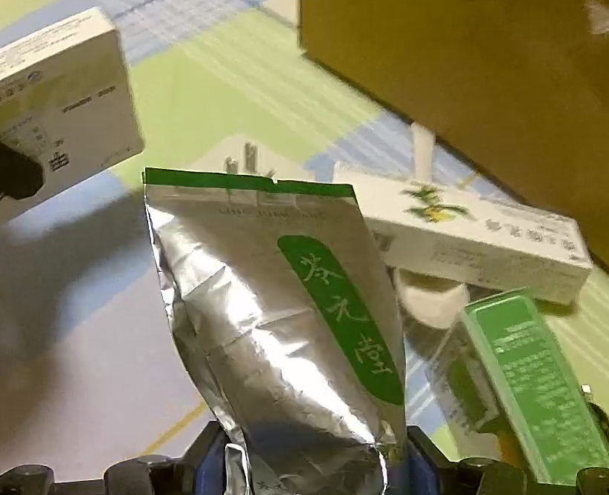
Euclidean distance the cardboard box seen at (575, 88) to pixel (320, 324): 18 cm
pixel of the crinkled silver foil pouch: (285, 324)
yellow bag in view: no
